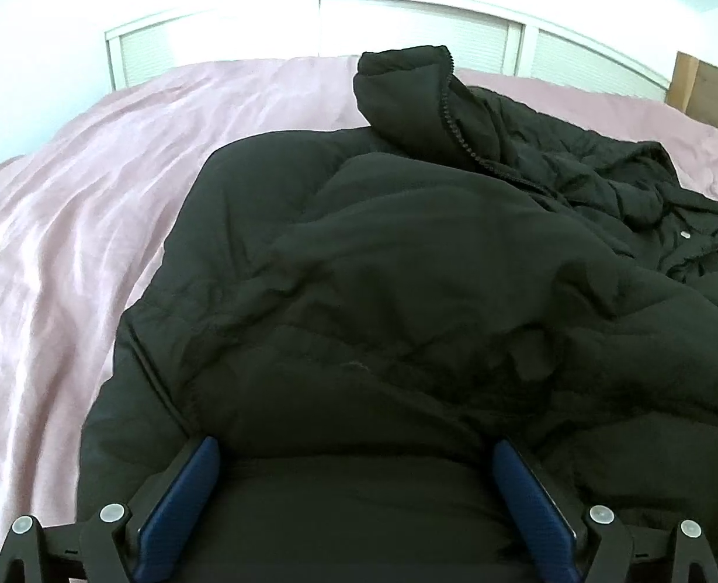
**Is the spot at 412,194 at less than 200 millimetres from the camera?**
yes

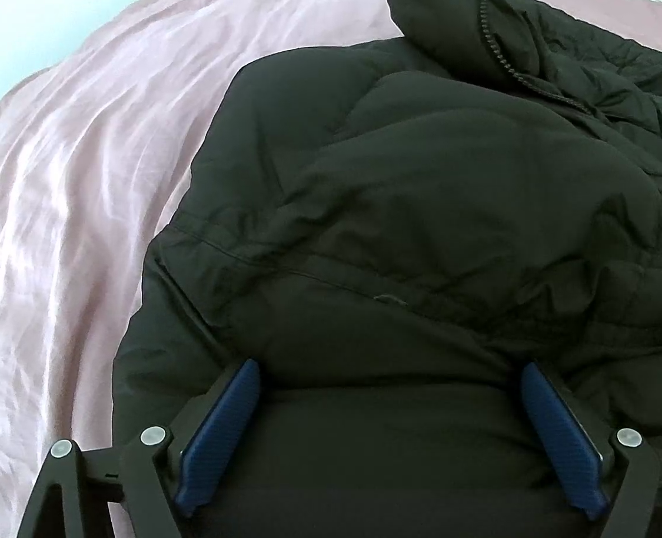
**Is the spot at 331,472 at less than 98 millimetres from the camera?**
yes

